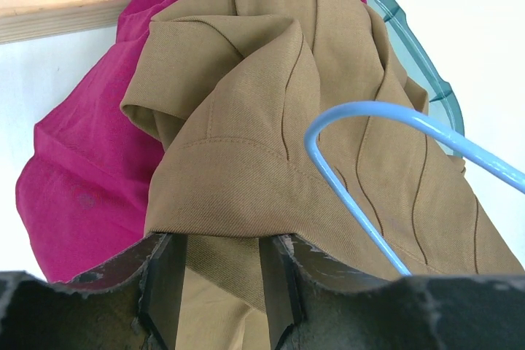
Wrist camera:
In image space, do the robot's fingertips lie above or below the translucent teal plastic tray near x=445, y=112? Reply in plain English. The robot's fingertips appear below the translucent teal plastic tray near x=445, y=112 in the frame.
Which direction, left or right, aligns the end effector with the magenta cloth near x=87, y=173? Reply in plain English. To center on the magenta cloth near x=87, y=173, the arm must translate left.
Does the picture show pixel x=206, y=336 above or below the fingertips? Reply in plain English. Pixel x=206, y=336 appears below the fingertips in the picture.
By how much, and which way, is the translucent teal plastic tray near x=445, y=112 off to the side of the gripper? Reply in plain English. The lateral move that lines the hand up with the translucent teal plastic tray near x=445, y=112 is 8.9 inches right.
